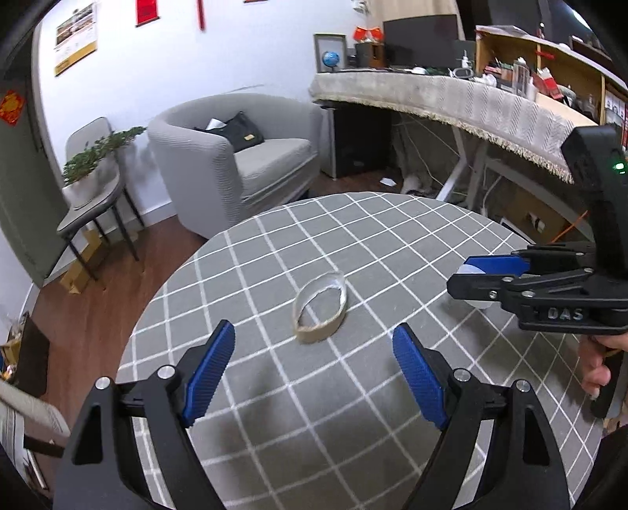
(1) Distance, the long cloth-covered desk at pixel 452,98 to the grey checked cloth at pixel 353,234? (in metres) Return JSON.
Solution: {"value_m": 0.765}
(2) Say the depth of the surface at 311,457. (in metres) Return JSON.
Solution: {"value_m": 0.105}
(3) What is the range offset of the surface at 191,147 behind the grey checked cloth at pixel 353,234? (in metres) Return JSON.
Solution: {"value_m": 0.381}
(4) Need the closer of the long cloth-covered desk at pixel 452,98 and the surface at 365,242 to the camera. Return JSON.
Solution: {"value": "surface at 365,242"}
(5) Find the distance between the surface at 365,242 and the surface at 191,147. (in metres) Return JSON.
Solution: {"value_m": 0.671}
